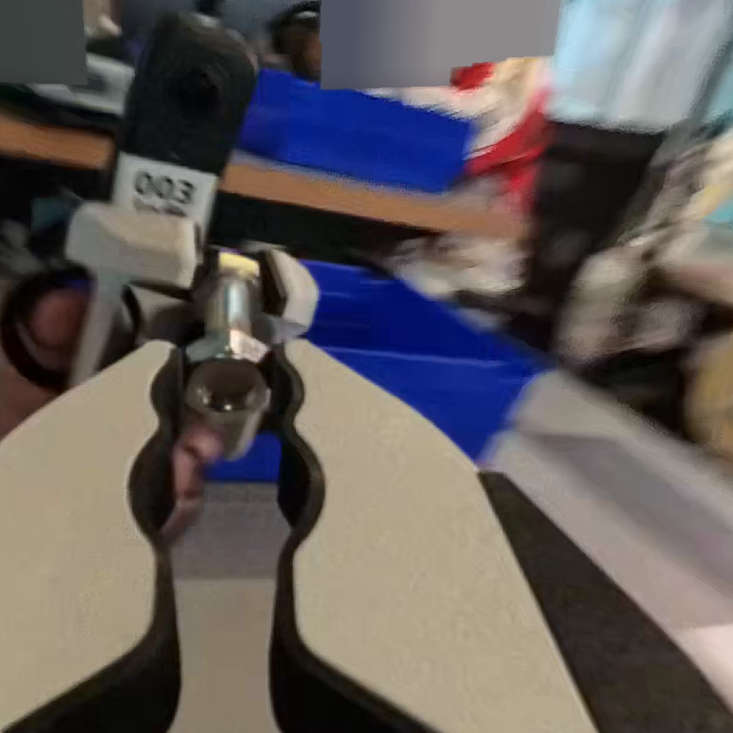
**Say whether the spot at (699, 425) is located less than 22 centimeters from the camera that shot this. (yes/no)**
no

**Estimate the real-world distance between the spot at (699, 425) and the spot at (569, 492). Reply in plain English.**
Somewhere around 18.2 centimeters.

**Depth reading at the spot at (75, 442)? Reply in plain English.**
The camera is 9.1 centimeters from the spot at (75, 442).

